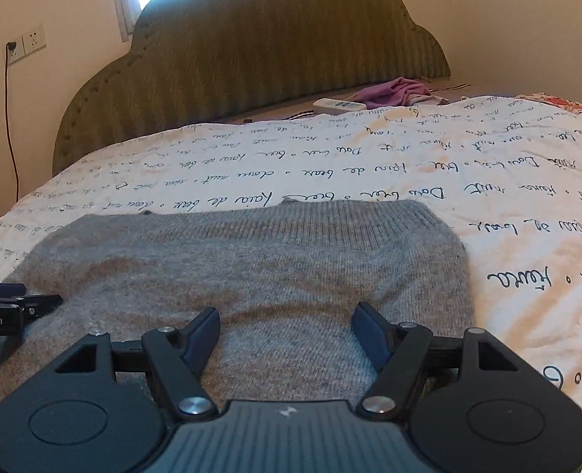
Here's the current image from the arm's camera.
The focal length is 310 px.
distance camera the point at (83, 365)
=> 6.9cm
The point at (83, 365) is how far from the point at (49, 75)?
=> 109.3cm
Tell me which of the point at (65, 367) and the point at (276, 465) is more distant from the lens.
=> The point at (65, 367)
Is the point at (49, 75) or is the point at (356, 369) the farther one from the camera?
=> The point at (49, 75)
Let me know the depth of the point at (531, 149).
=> 28.0cm
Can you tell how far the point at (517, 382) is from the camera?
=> 5.4cm
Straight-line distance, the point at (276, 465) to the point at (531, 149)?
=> 40.0cm
